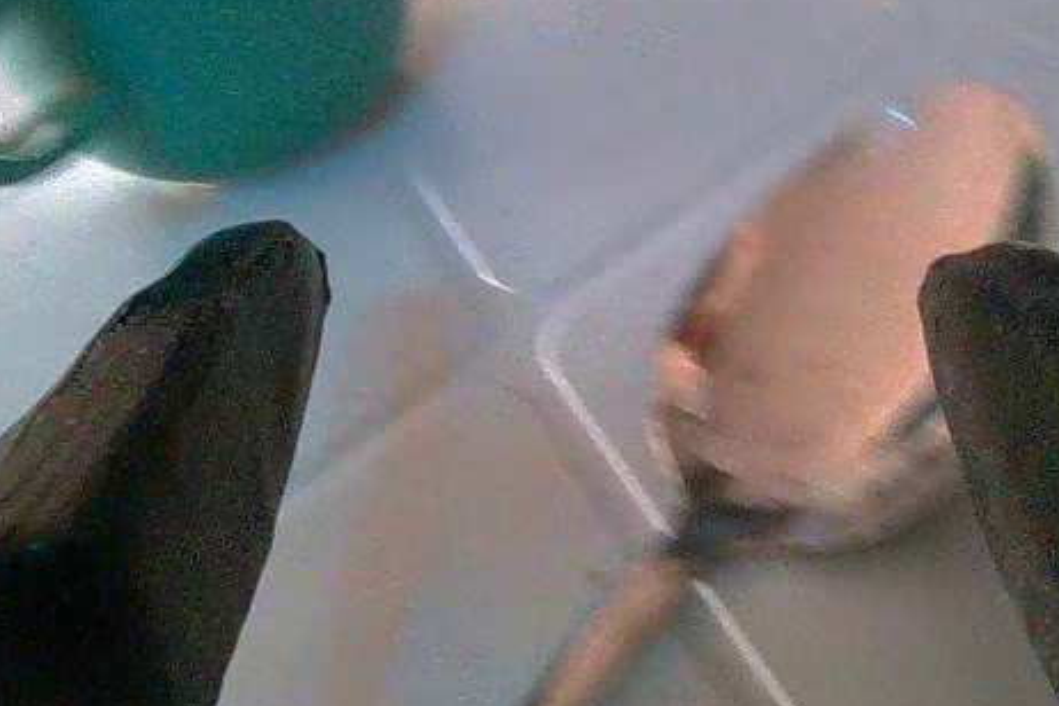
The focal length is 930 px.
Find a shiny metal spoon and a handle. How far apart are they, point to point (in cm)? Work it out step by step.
Shiny metal spoon: at (798, 425), depth ≈ 10.4 cm
Handle: at (652, 590), depth ≈ 10.2 cm
Gap in the image plane ≈ 2.5 cm
Depth gap = 10.4 − 10.2 = 0.2 cm
Distance = √(gap in the image plane² + depth gap²) = √(2.5² + 0.2²) = 2.5 cm
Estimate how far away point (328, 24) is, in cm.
15.7
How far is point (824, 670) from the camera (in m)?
0.093
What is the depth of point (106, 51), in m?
0.138
